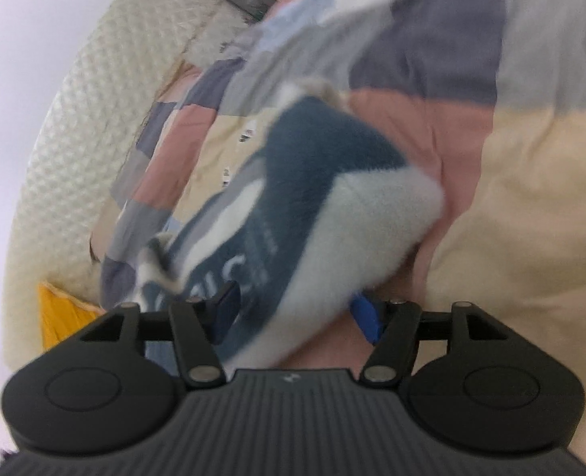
How much greater is the camera distance to pixel x=53, y=281 than to pixel x=320, y=386 (cm)? Digits only. 79.5
Let me know the depth of pixel x=308, y=22. (in cm) Digits only. 38.3
What's the depth to pixel x=346, y=66 (cm)? Digits only. 26.5
Quick one: how much further out is pixel x=240, y=41 than pixel x=519, y=61 (cm)? Digits only. 50.5
How far does the camera sit from pixel x=94, y=36 (cm)? Digits only. 68.5
